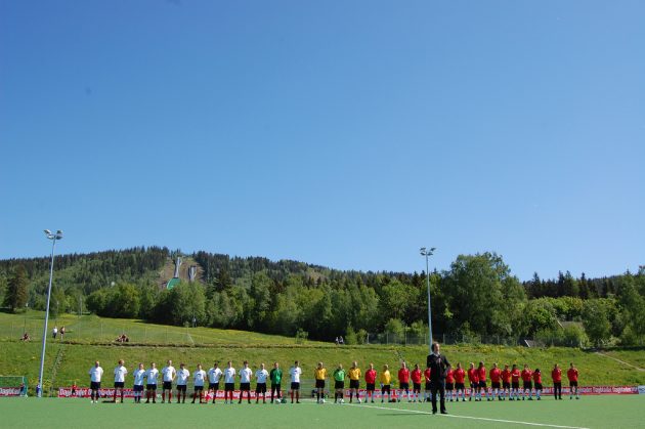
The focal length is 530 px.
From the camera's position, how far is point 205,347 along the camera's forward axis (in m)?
52.4

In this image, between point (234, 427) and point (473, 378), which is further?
point (473, 378)

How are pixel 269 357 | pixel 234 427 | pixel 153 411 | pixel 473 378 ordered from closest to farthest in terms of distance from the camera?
pixel 234 427
pixel 153 411
pixel 473 378
pixel 269 357

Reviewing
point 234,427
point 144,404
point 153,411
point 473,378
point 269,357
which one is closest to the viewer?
point 234,427

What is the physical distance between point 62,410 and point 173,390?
17.3m

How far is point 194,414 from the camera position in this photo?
48.7 feet

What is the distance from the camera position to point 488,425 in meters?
10.8

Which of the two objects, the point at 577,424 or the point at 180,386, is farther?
the point at 180,386

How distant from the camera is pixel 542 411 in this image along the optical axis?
1565 cm

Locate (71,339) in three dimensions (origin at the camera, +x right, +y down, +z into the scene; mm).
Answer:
(-25422, 12633, 53156)

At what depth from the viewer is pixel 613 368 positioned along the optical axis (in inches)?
2175

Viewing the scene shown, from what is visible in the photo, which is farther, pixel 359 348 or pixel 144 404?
pixel 359 348

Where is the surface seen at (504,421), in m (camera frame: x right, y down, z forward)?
(4.06, 4.62, 11.75)

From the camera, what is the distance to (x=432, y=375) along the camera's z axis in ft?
45.1

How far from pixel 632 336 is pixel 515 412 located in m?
70.8

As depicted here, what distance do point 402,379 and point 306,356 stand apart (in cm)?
2857

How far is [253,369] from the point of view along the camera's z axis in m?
48.0

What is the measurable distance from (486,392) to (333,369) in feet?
74.7

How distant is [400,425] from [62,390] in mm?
28118

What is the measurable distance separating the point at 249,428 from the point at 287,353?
145 ft

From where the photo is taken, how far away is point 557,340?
236 ft

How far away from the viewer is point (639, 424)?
36.6 ft

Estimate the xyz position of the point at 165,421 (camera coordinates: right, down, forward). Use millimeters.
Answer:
(-3672, 4833, 12281)
